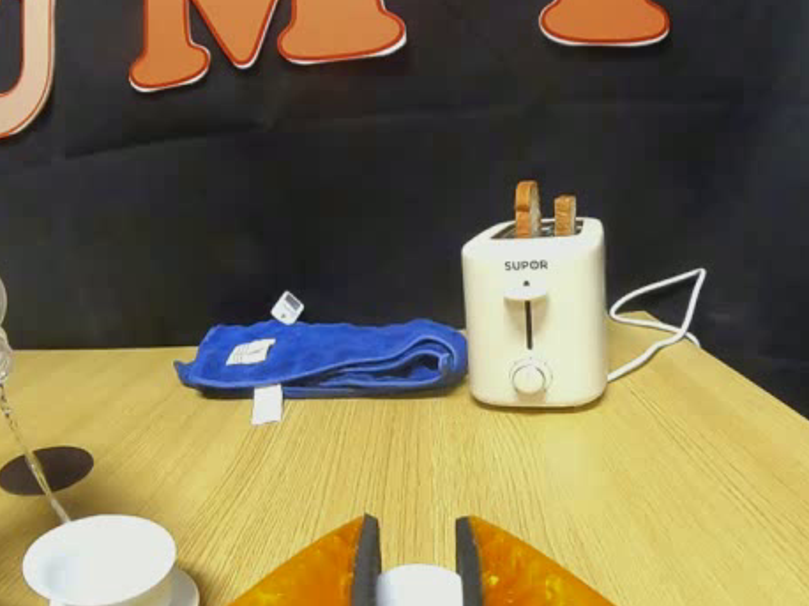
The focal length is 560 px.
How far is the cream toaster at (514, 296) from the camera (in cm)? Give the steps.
True span ≈ 12.1 cm
Opposite edges: (463, 299), (604, 293)
Span in the image = √((604 - 463)² + (299 - 293)²) = 141 px
Distance from the camera = focal length · true span / span in the image = 560 · 12.1 / 141 = 48.1 cm
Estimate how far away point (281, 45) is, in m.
0.617
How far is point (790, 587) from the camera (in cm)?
19.0
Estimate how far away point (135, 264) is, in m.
0.734
